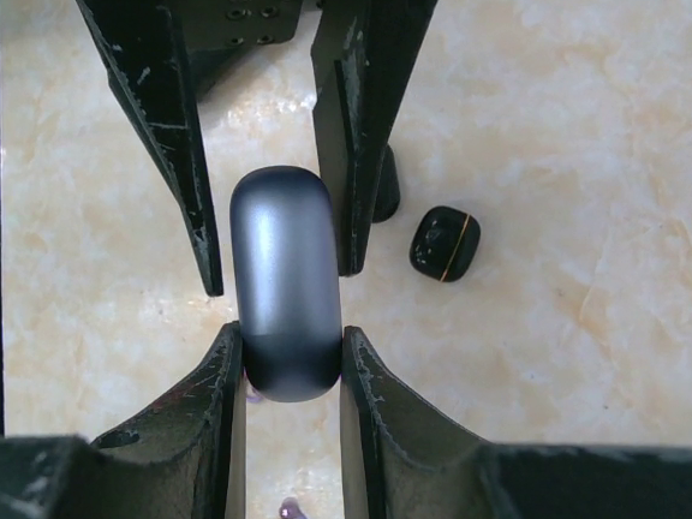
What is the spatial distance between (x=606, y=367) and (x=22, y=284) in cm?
45.6

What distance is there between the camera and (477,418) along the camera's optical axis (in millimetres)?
383

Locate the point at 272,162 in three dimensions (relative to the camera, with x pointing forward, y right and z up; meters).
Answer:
(0.411, -0.059, 0.077)

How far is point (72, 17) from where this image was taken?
1.419 feet

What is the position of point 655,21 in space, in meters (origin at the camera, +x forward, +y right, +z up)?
(0.417, 0.239, 0.185)

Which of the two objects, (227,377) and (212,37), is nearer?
(227,377)

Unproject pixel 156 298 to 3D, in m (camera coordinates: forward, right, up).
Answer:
(0.400, -0.149, -0.031)

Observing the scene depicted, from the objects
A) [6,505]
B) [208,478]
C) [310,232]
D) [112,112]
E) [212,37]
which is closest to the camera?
[6,505]

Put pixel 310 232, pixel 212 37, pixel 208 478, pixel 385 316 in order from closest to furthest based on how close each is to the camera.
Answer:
pixel 208 478
pixel 310 232
pixel 212 37
pixel 385 316

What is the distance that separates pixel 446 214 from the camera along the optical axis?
381mm

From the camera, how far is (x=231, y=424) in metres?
0.086

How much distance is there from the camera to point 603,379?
0.384 meters

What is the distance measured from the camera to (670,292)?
39.0cm

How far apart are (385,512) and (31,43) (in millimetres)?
509

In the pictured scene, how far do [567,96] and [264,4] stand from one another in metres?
0.333

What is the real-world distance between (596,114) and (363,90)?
34.7 cm

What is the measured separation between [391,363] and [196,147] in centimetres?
29.5

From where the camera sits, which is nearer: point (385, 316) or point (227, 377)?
point (227, 377)

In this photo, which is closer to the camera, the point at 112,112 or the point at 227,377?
the point at 227,377

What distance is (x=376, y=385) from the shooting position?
9.9cm

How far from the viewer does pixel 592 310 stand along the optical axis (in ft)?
1.281

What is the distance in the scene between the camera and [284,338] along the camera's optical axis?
12.2 cm
